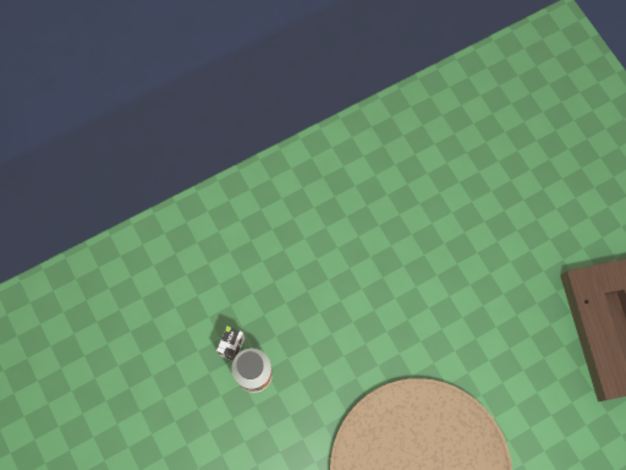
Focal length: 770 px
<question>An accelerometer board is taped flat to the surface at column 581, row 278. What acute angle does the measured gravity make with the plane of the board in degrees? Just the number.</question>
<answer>90</answer>
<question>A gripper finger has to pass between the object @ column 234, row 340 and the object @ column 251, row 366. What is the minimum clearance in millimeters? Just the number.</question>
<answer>5</answer>
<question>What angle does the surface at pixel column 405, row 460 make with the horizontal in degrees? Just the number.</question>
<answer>0</answer>
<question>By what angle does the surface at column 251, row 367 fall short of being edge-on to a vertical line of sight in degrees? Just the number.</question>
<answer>90</answer>
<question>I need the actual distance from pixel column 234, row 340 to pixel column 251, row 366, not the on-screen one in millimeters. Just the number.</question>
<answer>65</answer>
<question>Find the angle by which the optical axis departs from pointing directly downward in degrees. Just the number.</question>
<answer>16</answer>
